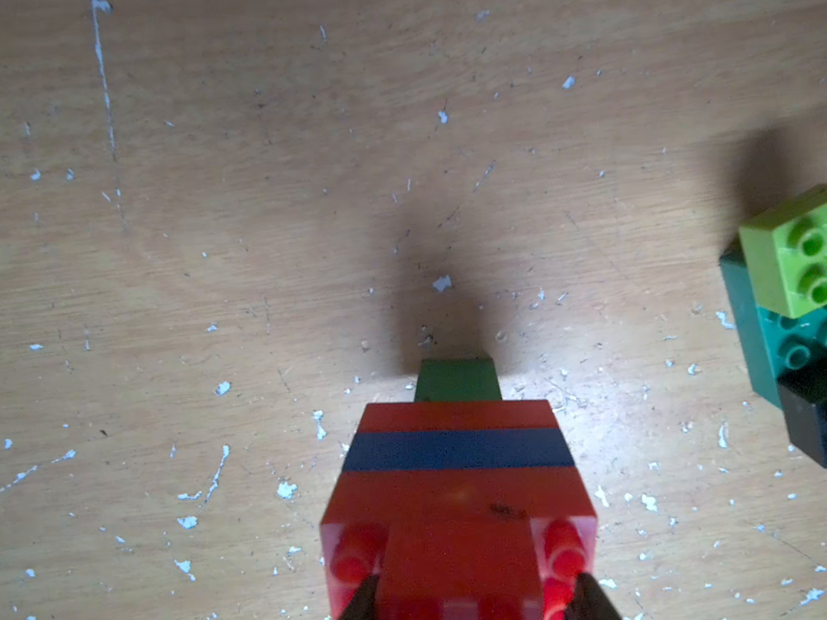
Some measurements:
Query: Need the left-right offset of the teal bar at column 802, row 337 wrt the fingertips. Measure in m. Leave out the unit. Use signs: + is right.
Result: 0.13
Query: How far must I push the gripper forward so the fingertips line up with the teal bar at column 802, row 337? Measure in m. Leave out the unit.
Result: 0.09
